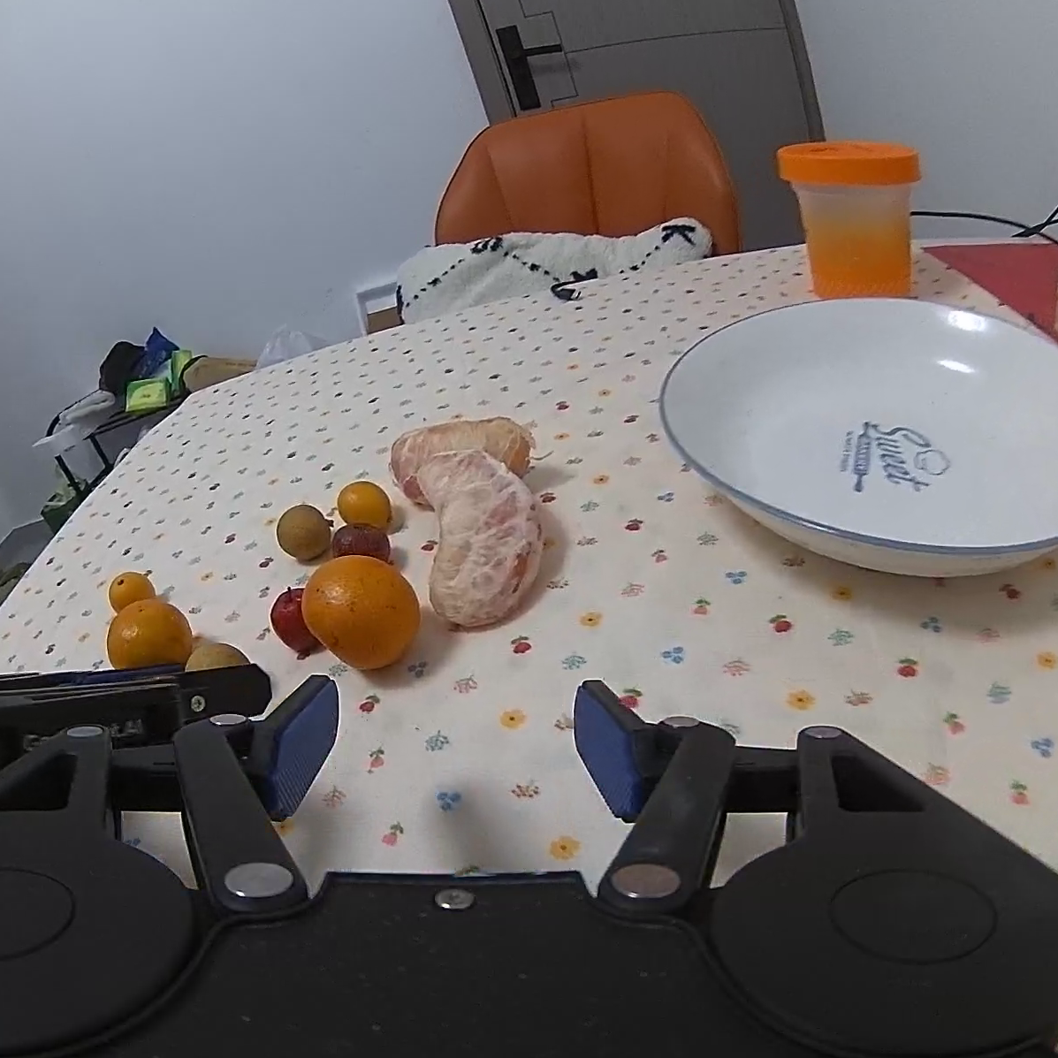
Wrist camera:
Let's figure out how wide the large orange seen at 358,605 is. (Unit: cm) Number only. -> 4.1
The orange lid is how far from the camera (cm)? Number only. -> 31.0
